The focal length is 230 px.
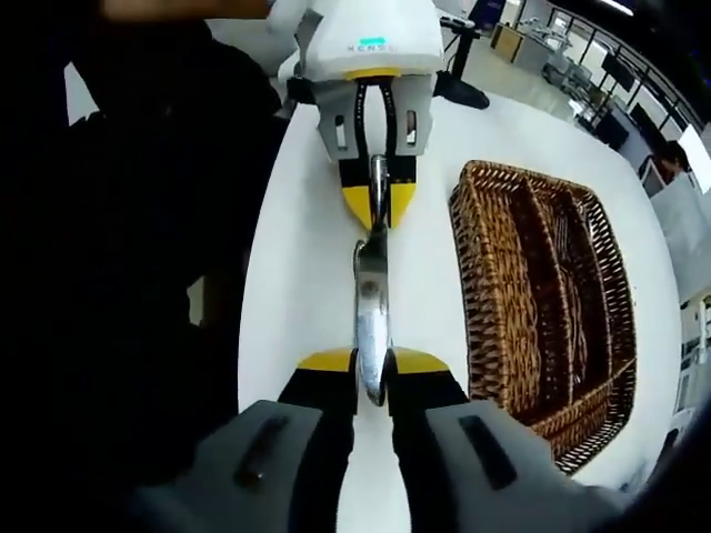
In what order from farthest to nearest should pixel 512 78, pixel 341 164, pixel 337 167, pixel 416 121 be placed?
pixel 512 78 → pixel 337 167 → pixel 341 164 → pixel 416 121

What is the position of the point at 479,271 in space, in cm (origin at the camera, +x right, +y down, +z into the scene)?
(9.2, 2.0, 18.0)

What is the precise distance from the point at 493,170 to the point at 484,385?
0.683ft

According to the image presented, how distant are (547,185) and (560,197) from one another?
33 millimetres

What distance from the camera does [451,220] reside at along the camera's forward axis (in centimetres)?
24.2

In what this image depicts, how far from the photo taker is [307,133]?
0.292 meters

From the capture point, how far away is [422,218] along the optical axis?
0.240 m

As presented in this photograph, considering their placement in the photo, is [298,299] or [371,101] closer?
[298,299]

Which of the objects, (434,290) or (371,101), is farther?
(371,101)

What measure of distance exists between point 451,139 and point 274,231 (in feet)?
0.888

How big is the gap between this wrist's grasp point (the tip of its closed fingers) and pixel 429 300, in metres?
0.088

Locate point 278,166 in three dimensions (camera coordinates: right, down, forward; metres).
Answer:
(-0.111, -0.101, 0.264)

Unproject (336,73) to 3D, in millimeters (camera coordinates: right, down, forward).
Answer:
(-14, -75, 81)

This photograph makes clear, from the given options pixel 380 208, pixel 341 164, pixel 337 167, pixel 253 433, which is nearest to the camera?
pixel 253 433

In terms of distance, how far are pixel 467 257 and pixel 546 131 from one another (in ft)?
1.454

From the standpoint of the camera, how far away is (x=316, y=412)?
62mm

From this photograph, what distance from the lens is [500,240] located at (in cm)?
22.8

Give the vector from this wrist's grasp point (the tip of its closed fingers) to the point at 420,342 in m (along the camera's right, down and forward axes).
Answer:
(0.033, 0.026, 0.059)

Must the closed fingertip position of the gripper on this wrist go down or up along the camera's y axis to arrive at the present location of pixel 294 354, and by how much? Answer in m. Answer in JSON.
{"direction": "down", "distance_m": 0.035}

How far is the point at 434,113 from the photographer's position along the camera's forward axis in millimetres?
332

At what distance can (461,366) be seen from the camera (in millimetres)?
177

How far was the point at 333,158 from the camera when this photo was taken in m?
0.162

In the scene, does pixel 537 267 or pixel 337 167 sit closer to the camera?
pixel 537 267

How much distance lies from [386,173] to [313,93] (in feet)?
0.272

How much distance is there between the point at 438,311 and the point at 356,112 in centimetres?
17.4

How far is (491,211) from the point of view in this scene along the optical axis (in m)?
0.244

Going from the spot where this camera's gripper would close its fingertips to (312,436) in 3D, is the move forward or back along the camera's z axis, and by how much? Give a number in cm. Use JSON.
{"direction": "back", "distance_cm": 7.8}
